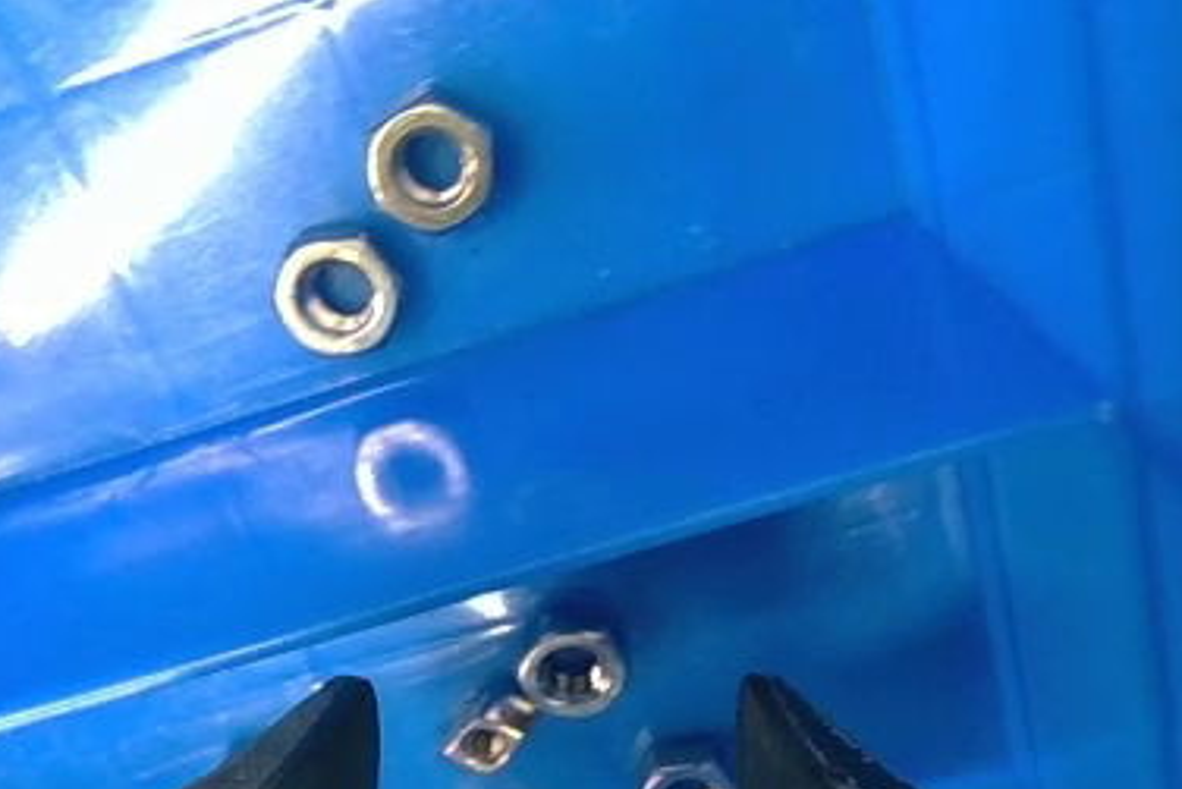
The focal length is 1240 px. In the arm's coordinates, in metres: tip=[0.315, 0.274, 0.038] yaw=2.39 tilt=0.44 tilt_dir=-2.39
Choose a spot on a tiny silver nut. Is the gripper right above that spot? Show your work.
Tiny silver nut: at (429, 209)
Going straight down, the gripper lands at: (551, 629)
Gap right in the picture ≈ -0.013 m
Gap up in the picture ≈ 0.056 m
Picture right, in the arm's axes = (cos(yaw), sin(yaw)) = (cos(2.39), sin(2.39)) = (-0.731, 0.683)
Picture up, in the arm's axes = (-sin(yaw), cos(yaw)) = (-0.683, -0.731)
Move = gap right * picture right + gap up * picture up = -0.013 * (-0.731, 0.683) + 0.056 * (-0.683, -0.731) = (-0.029, -0.050) m
Goal = tip + move = (0.315, 0.274) + (-0.029, -0.050) = (0.286, 0.224) m
Distance to move = sqrt((-0.029)^2 + (-0.050)^2) = 0.058 m
Lined up (within 0.02 m)? 0.058 >= 0.02, so no
